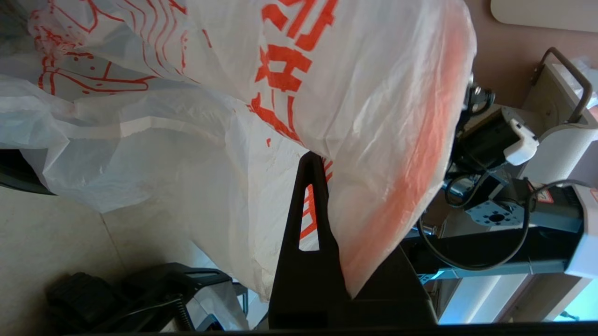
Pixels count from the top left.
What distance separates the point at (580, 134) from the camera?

48.9 cm

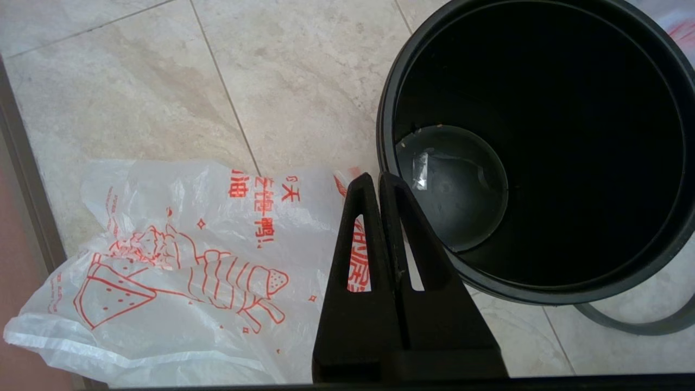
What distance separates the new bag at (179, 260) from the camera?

40.9 cm

